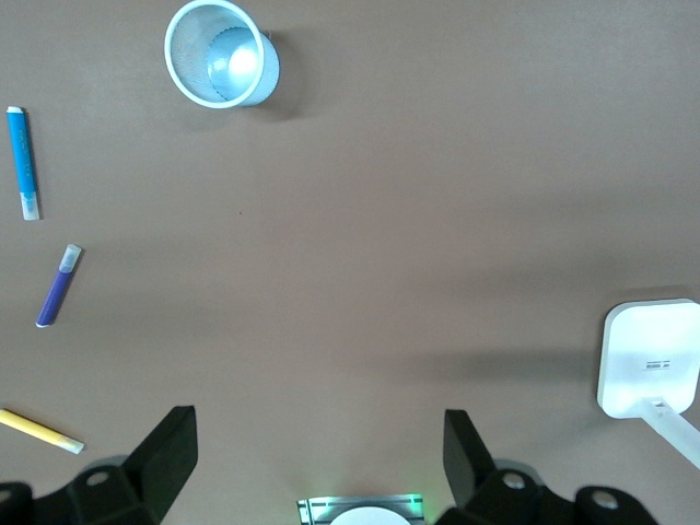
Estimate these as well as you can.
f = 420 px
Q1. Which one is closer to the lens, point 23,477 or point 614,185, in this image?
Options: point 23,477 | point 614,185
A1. point 614,185

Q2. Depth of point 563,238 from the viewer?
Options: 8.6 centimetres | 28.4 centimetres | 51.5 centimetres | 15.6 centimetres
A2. 51.5 centimetres

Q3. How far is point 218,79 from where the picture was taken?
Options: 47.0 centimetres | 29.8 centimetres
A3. 47.0 centimetres

